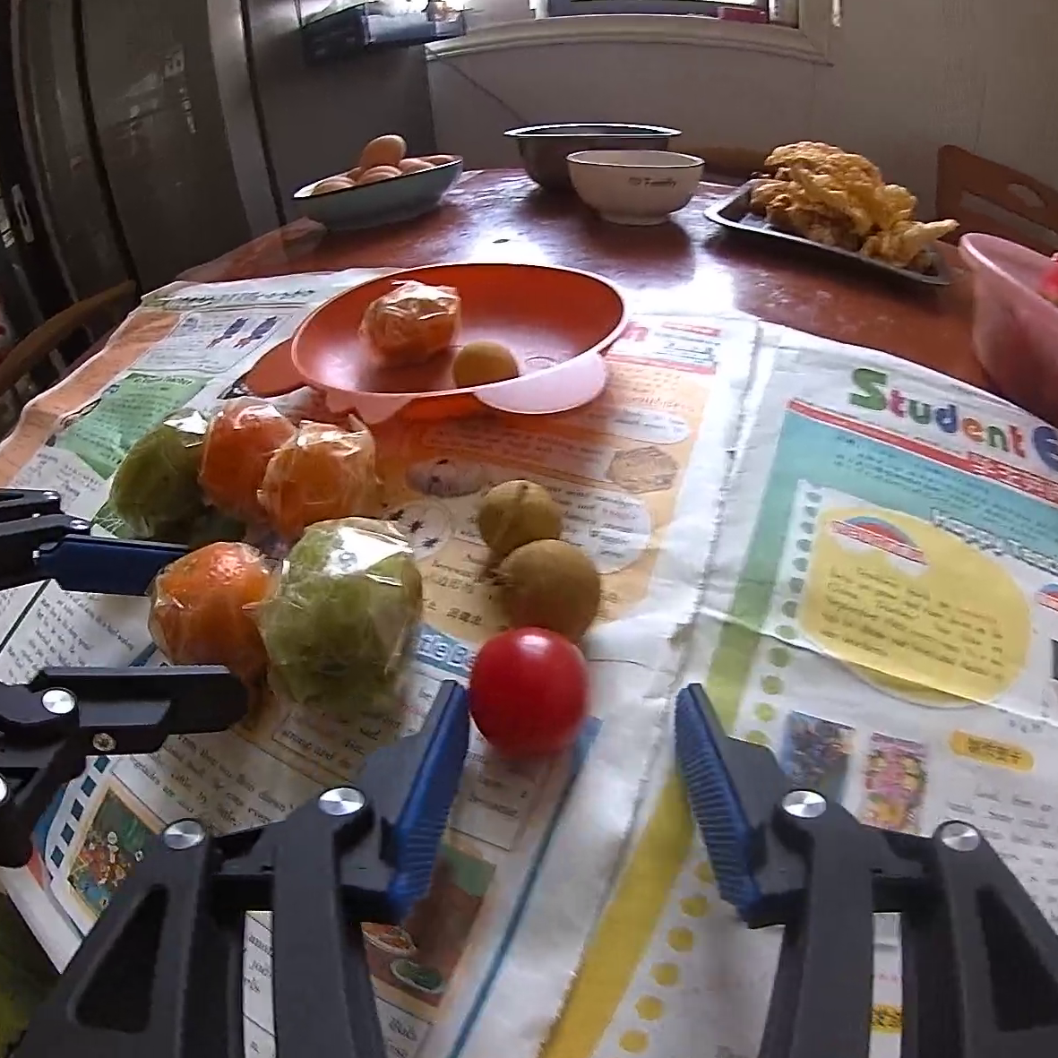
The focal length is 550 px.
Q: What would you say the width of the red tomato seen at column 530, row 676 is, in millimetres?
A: 25 millimetres
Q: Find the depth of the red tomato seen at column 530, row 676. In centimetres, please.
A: 11.3 centimetres
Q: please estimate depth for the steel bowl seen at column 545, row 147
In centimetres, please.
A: 42.7 centimetres
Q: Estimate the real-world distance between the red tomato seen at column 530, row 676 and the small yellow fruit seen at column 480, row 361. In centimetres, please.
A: 13.3 centimetres
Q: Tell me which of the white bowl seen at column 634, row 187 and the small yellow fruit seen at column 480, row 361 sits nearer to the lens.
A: the small yellow fruit
